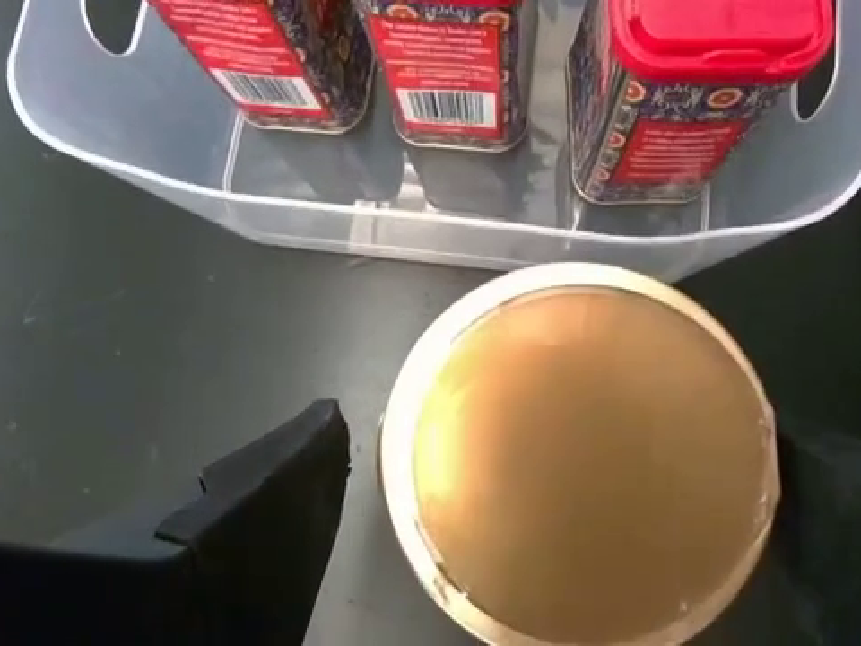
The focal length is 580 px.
Q: If the image were mirrored left to right before planning, on which side, left or right, would the red lid appear?
A: Left
Q: If someone said the camera shows the red lid on the gripper's left, would you disagree or agree?
A: Disagree
Q: To push the red boxy spice container @ 684,65 off the farther of the photo's left and right edges, which side of it do I poke, right or left?
A: Right
